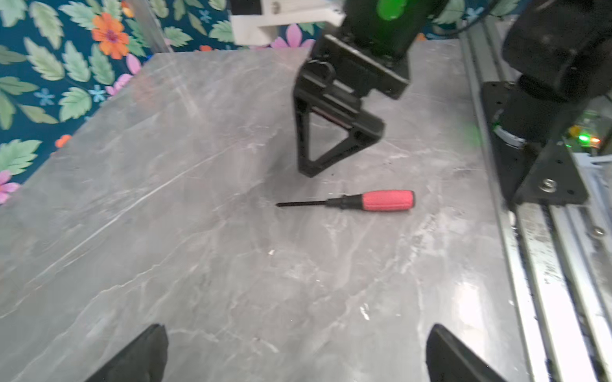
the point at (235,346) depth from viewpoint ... 24.8 cm
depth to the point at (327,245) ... 29.4 cm
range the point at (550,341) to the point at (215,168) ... 40.9 cm
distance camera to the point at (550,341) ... 21.8 cm
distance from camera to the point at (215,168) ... 39.9 cm
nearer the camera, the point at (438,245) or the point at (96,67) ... The point at (438,245)
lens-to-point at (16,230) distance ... 38.3 cm
